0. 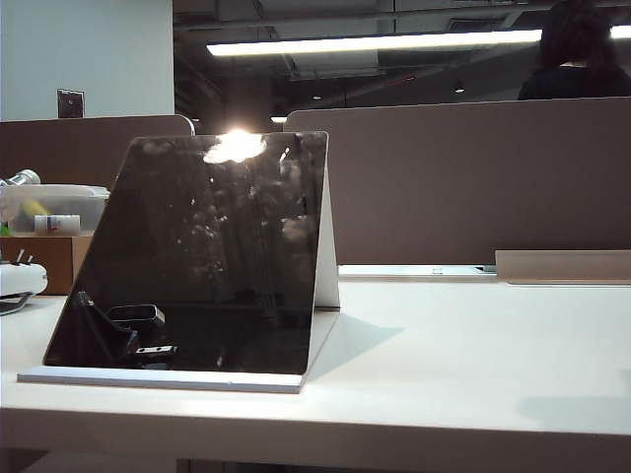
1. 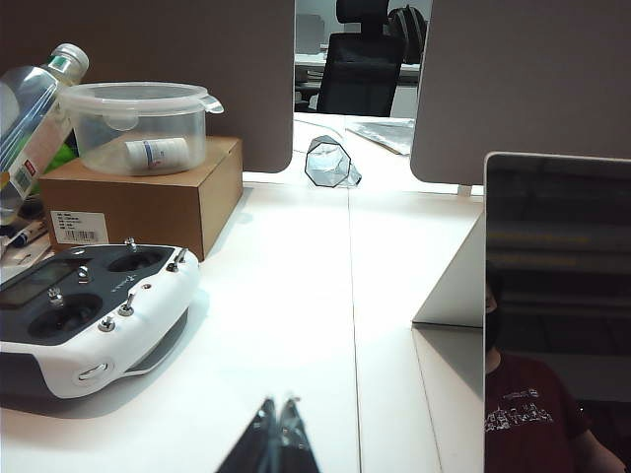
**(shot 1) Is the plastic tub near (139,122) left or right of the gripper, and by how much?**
8 inches to the left

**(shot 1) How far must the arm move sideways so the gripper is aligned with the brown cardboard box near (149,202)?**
7 inches to the left

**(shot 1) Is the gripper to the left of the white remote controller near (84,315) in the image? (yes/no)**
No

